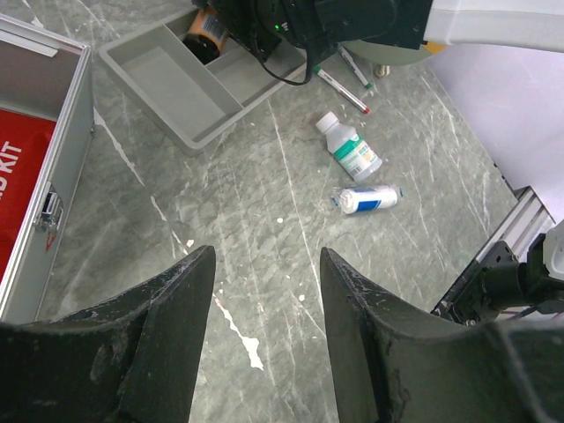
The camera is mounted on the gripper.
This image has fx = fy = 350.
- I'd like to know how much farther the surface at <543, 203> is than the surface at <284, 388> from where the camera is.
- By about 341 mm.
- I'd like to know how much farther the surface at <272, 152> is than the surface at <237, 342> from where the camera is.
- By about 92 mm.
- I'd like to know how much farther the surface at <385, 228> is than the surface at <256, 180> from where the camera is.
- By about 69 mm.
- Has the surface at <351, 283> got more than 200 mm of space between it and the camera? (Y/N)
- N
- Tell me the distance between the surface at <543, 203> and the surface at <351, 283>.
- Straight line: 795 mm.
